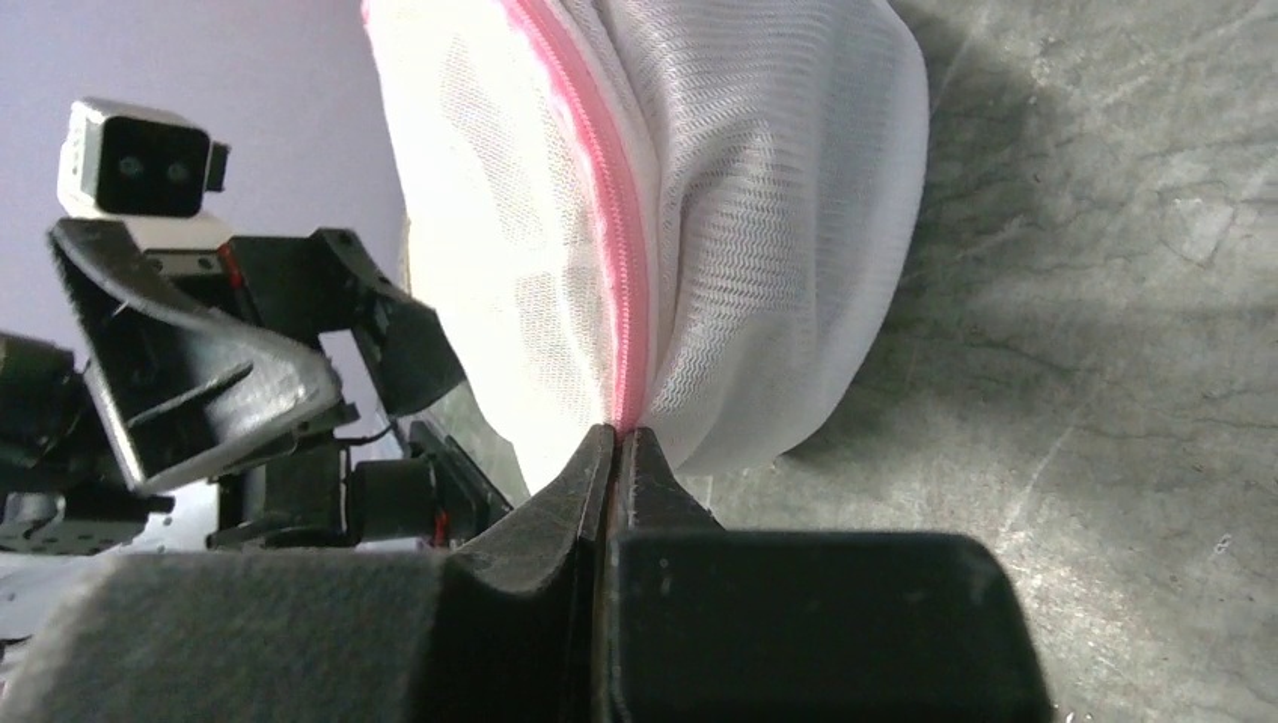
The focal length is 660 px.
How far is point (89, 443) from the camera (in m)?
0.30
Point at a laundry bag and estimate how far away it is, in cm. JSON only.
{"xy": [663, 149], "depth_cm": 12.4}
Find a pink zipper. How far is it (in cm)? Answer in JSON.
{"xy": [583, 112], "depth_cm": 12.0}
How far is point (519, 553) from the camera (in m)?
0.08
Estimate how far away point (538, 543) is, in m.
0.08
